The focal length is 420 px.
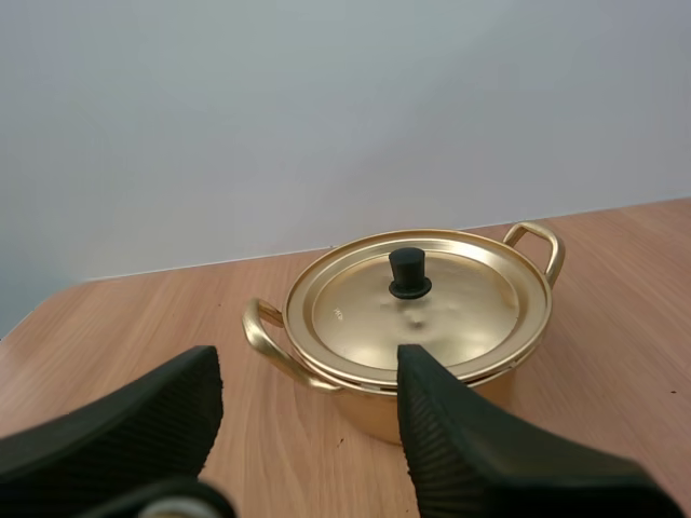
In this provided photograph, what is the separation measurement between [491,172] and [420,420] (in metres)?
0.424

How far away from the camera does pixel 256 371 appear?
0.333 m

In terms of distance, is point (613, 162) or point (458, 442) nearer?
point (458, 442)

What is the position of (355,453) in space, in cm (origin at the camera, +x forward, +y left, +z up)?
(25.8, -0.2, -12.1)

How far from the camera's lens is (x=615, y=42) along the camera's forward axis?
0.409 metres

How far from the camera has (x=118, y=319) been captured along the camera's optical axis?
1.393 feet

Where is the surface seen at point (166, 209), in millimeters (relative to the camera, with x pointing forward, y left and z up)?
(466, 208, 54)

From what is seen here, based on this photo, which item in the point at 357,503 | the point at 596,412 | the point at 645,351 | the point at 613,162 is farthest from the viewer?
the point at 613,162

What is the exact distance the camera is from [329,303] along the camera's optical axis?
27.8cm

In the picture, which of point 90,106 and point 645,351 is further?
point 90,106

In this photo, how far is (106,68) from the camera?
394 millimetres

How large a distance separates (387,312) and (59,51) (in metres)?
0.390

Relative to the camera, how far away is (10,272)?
0.491 meters

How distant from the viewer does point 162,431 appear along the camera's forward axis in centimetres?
8.5

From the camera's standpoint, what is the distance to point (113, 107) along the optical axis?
411 mm

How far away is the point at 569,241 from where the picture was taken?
1.459 ft

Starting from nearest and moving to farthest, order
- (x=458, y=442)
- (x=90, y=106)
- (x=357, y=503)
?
(x=458, y=442), (x=357, y=503), (x=90, y=106)

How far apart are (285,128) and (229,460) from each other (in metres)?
0.310

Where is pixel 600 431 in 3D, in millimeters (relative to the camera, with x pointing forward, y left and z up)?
(247, -147, -103)

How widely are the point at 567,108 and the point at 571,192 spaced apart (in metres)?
0.097

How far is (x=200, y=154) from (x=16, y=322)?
332mm

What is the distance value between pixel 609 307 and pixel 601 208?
198mm
